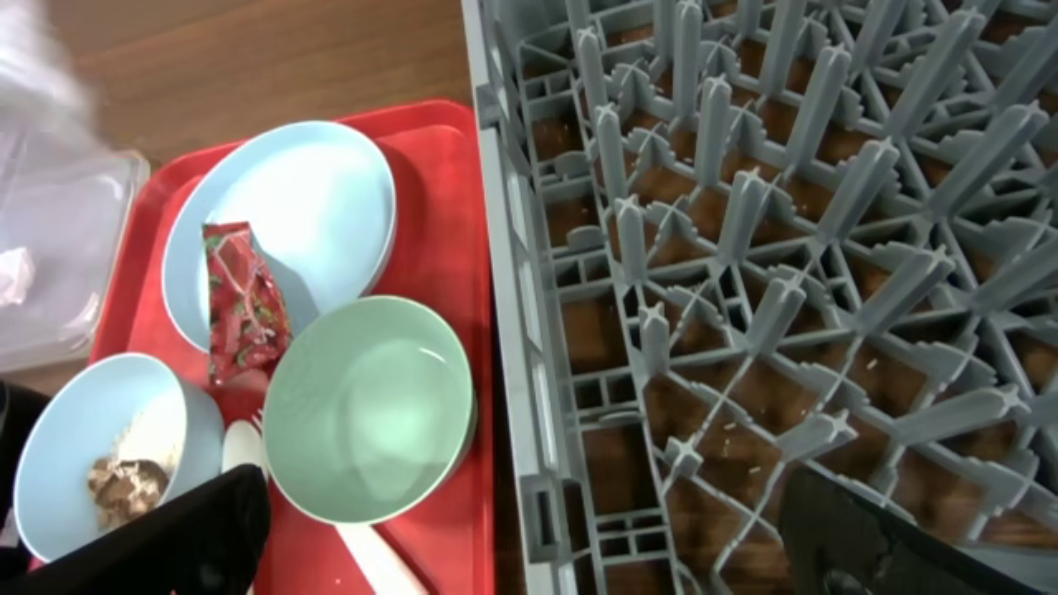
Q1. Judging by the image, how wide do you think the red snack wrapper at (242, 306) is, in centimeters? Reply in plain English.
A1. In reality, the red snack wrapper at (242, 306) is 4.7 centimeters wide.

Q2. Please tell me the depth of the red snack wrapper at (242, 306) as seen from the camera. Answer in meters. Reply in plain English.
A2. Looking through the camera, the red snack wrapper at (242, 306) is about 0.343 meters away.

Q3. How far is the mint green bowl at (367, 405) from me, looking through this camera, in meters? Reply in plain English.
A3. The distance from the camera to the mint green bowl at (367, 405) is 0.324 meters.

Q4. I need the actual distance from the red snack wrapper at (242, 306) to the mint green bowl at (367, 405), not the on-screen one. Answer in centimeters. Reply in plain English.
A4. The distance separating the red snack wrapper at (242, 306) and the mint green bowl at (367, 405) is roughly 10.7 centimeters.

